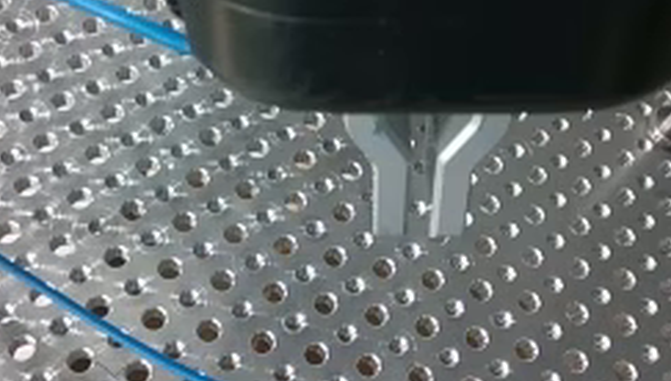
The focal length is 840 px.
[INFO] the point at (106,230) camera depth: 319mm
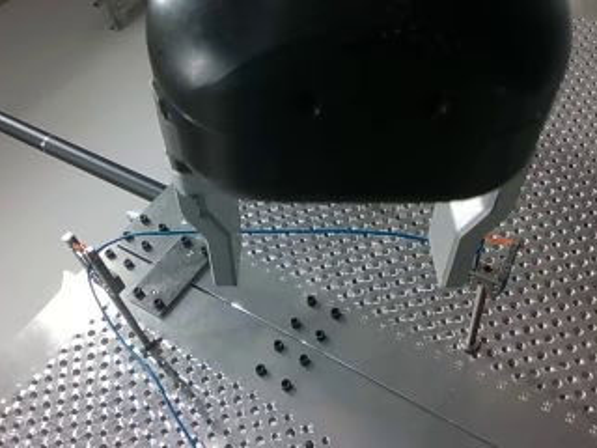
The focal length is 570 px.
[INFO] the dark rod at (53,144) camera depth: 849mm
